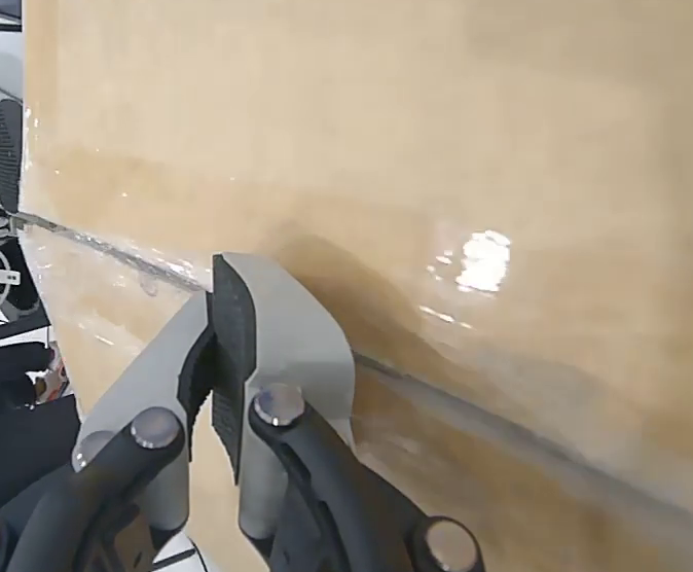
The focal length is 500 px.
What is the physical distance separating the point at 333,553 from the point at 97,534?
32 millimetres

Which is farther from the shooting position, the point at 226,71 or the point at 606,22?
the point at 226,71

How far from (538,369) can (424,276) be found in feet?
0.09

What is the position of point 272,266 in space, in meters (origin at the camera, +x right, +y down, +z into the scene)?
(-0.017, -0.004, 0.110)

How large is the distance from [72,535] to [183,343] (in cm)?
4.5

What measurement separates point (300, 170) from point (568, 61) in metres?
0.06

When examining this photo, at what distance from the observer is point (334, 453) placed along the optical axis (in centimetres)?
7.9

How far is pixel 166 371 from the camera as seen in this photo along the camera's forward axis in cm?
9.3

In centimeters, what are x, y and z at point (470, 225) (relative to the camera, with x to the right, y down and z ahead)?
(2.5, -1.2, 10.8)

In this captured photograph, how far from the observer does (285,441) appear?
3.17 inches

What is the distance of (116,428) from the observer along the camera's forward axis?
80mm

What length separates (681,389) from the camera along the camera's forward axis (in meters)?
0.09

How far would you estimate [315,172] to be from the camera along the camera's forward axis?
0.413 feet

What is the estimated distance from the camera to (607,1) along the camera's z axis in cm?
8.8

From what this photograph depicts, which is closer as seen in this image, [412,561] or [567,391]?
[412,561]

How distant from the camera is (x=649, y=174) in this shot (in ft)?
0.29

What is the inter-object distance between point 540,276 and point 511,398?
0.085ft

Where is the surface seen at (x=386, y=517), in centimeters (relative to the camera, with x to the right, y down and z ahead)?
(0.5, 3.2, 7.2)

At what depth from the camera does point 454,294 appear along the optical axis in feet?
0.37

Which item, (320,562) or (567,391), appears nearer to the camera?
(320,562)

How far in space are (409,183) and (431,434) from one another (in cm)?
5.7
